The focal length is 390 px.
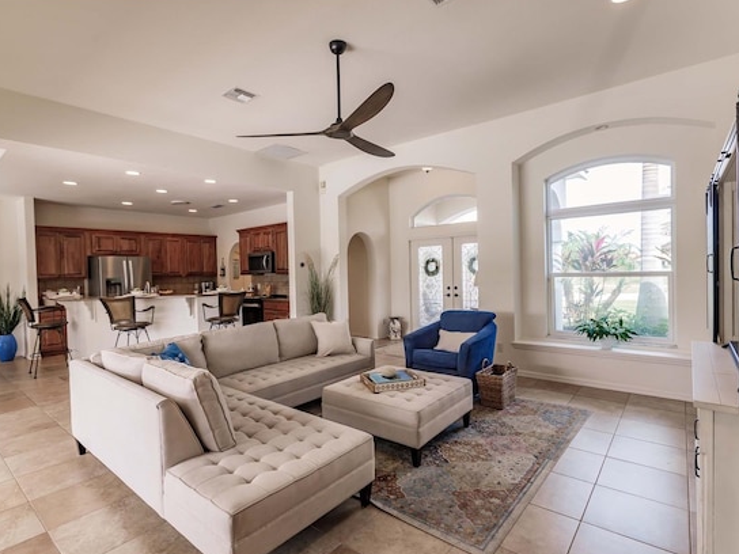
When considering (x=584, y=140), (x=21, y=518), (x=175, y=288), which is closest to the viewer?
(x=21, y=518)

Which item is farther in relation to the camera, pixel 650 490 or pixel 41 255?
pixel 41 255

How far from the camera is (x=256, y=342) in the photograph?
3.99 metres

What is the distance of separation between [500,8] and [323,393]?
312cm

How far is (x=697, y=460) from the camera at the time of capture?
6.37 feet

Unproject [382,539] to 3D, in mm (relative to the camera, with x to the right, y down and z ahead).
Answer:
(65, 1361, 2000)

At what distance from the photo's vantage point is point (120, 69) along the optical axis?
3217 millimetres

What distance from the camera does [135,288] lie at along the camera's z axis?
8011mm

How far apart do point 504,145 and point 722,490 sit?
4.07 m

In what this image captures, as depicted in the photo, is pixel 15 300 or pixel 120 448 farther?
pixel 15 300

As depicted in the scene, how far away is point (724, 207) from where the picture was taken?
8.12 feet

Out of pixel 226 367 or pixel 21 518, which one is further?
pixel 226 367

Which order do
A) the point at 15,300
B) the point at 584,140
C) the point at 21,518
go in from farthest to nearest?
the point at 15,300 → the point at 584,140 → the point at 21,518

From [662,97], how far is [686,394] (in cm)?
293

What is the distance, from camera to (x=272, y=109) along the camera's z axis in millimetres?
4130

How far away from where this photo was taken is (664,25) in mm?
2942

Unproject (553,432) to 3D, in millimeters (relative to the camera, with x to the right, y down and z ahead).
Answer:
(1534, 1299, 3252)

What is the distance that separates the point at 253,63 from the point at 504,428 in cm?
376

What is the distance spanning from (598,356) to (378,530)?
347 cm

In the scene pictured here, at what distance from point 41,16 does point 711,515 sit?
4449mm

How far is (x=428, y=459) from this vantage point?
2797 mm

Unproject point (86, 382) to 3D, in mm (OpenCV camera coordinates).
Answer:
(-1985, 737, 2665)

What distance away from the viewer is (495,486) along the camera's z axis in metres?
2.47
